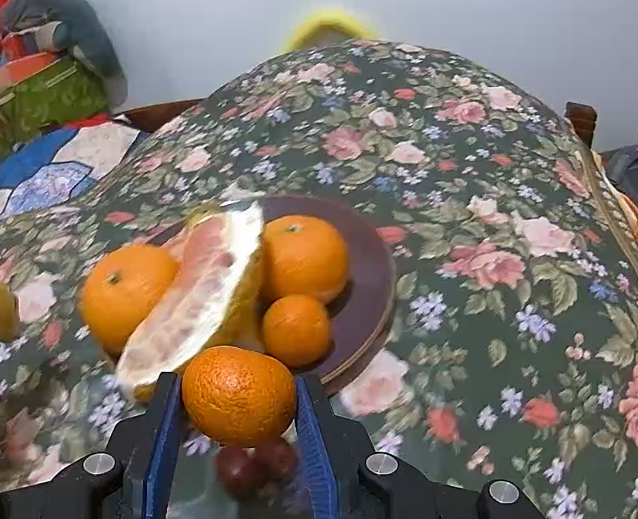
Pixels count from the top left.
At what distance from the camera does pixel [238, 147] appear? 18.4 inches.
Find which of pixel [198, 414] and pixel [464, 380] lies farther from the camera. Pixel [464, 380].
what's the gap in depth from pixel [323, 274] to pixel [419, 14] 37.4 inches.
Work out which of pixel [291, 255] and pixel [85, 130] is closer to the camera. Pixel [291, 255].
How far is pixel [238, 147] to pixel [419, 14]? 42.7 inches.
